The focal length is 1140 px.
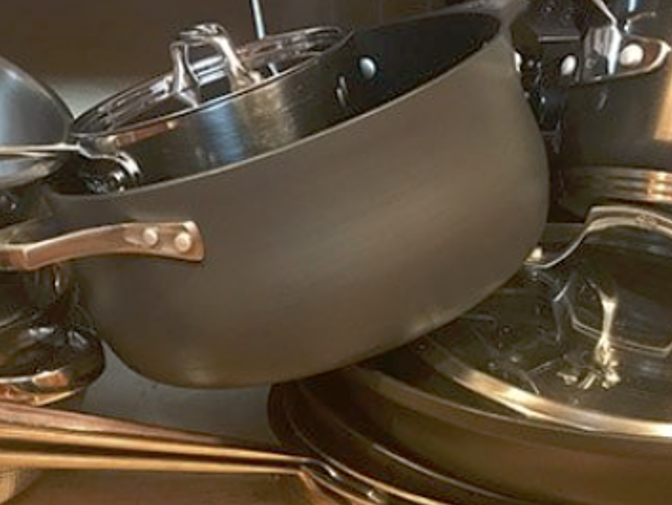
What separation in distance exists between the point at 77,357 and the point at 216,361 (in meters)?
0.15

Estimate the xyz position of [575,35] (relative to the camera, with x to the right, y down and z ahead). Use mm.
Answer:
(180, -164, 879)

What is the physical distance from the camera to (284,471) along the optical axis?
0.72 m

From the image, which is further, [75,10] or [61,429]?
[75,10]

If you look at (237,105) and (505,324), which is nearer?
(237,105)

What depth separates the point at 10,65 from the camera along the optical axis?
0.91 meters

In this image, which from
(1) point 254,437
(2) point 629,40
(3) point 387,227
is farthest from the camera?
(1) point 254,437

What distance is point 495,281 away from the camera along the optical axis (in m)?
0.67

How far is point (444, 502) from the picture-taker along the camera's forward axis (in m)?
0.70

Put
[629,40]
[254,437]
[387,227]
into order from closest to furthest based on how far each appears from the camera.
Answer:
[387,227], [629,40], [254,437]

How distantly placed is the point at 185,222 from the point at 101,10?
50cm

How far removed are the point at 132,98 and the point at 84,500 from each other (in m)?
0.30

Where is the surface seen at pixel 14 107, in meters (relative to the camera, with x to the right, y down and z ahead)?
(-0.26, -0.12, 0.90)

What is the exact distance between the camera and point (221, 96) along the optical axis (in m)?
0.73

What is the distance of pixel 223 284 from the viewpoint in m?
0.62

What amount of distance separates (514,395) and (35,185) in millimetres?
340

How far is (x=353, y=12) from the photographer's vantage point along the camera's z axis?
103 cm

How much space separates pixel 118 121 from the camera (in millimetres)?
750

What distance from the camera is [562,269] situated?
860mm

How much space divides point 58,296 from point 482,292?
1.02 ft

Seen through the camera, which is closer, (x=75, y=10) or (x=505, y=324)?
(x=505, y=324)

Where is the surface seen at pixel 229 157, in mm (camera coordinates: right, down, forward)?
(-65, -58, 694)

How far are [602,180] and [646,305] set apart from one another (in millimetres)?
131
